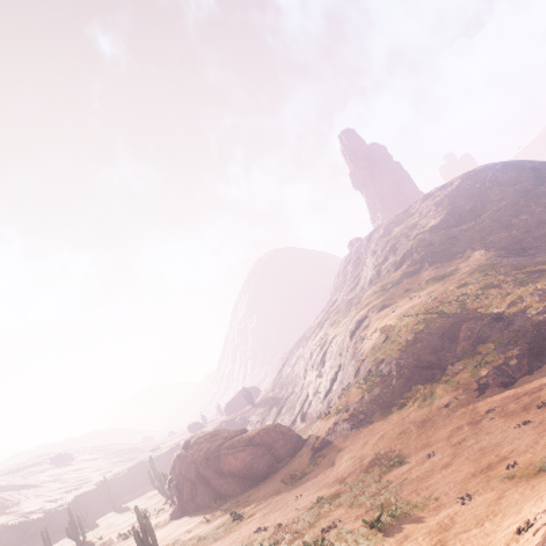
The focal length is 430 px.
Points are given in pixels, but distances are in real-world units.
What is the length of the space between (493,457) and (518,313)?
688 inches

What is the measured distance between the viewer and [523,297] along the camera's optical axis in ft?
105

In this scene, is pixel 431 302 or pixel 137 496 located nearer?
pixel 431 302

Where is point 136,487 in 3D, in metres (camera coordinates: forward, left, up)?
(66.00, 22.17, -34.75)

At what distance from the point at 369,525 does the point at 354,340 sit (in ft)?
104

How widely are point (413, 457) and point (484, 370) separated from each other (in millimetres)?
9209

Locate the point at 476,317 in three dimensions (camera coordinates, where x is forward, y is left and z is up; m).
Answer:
(32.42, -14.63, -3.44)

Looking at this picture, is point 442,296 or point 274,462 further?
point 442,296

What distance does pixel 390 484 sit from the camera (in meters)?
17.5

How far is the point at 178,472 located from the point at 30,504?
4902cm

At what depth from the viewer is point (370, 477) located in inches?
761

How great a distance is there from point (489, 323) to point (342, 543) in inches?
880

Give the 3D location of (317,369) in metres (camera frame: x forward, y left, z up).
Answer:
(54.47, -5.49, -12.42)

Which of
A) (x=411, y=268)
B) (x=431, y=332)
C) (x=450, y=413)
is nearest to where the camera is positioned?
(x=450, y=413)

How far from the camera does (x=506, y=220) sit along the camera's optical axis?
5576cm

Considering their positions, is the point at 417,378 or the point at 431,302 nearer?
the point at 417,378

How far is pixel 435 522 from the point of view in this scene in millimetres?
12493

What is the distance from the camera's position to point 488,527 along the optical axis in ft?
35.8

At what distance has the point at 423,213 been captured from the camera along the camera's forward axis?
73.8m

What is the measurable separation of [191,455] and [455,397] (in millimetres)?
19390

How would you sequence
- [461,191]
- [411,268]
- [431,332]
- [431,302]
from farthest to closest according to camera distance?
[461,191]
[411,268]
[431,302]
[431,332]

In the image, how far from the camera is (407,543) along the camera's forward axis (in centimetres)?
1191

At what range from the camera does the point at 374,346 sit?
3641 centimetres
